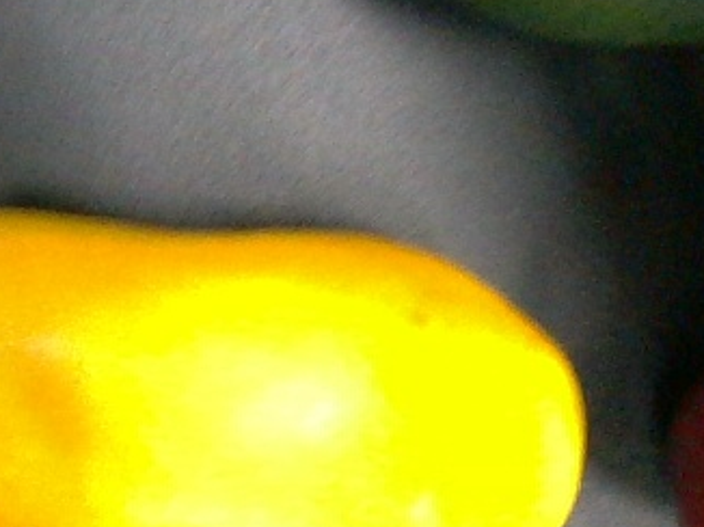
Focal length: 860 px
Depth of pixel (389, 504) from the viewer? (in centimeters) 12.5 cm.
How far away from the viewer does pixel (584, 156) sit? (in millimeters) 176 mm.
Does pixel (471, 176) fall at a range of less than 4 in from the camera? No.
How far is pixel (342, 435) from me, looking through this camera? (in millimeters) 122 mm.
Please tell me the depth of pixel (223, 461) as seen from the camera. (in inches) 4.7 in.
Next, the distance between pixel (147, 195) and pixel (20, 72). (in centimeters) 3.0 cm.
